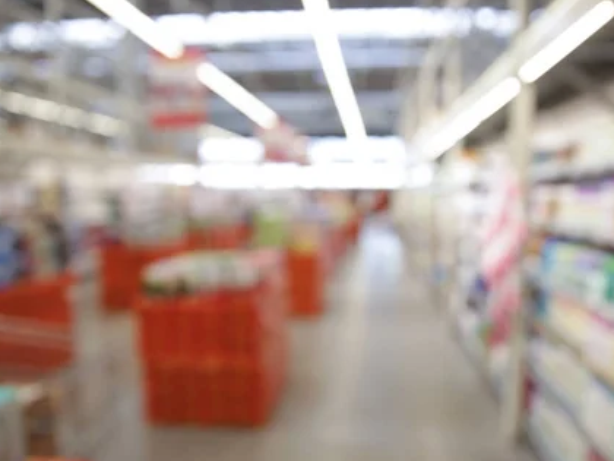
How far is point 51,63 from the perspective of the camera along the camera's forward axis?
11.9m

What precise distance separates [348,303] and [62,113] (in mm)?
6337

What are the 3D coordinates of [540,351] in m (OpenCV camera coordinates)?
(1.75, 0.91, 4.21)

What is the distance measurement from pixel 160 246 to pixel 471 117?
5.62 meters

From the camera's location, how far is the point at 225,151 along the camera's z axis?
84.8ft

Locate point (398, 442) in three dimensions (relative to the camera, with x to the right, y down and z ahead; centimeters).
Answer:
(69, 161, 427)

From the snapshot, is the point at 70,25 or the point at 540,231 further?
the point at 70,25

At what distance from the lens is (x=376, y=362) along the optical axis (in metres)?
6.36

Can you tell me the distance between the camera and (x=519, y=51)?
384cm

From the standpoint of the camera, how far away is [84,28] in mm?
11297

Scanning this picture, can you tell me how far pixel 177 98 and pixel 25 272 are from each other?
2692 mm

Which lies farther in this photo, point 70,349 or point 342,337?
point 342,337

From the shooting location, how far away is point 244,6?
1083 cm

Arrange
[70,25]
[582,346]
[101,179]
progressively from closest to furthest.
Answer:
[582,346]
[70,25]
[101,179]

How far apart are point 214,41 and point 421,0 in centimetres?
439

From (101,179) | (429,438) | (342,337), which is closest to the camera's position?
(429,438)

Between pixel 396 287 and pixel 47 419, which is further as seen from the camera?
pixel 396 287

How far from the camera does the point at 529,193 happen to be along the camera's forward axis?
169 inches

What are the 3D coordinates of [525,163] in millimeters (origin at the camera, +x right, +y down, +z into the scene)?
(1581, -486, 4088)

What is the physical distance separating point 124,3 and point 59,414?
2950mm

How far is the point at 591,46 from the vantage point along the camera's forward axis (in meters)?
4.02

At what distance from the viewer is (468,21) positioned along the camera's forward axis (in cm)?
749

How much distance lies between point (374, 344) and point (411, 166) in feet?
32.5
